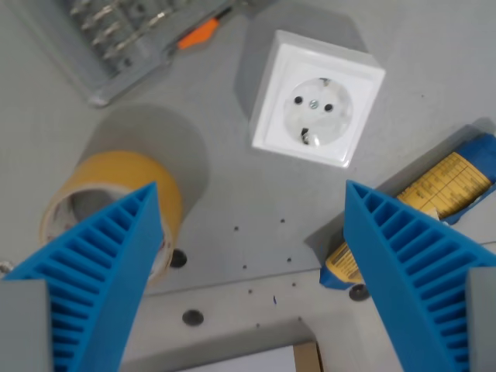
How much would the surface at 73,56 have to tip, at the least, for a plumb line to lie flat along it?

roughly 59 degrees

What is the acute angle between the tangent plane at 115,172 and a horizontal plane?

roughly 90 degrees

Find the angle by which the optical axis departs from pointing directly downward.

roughly 26 degrees

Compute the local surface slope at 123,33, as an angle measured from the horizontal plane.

roughly 8 degrees

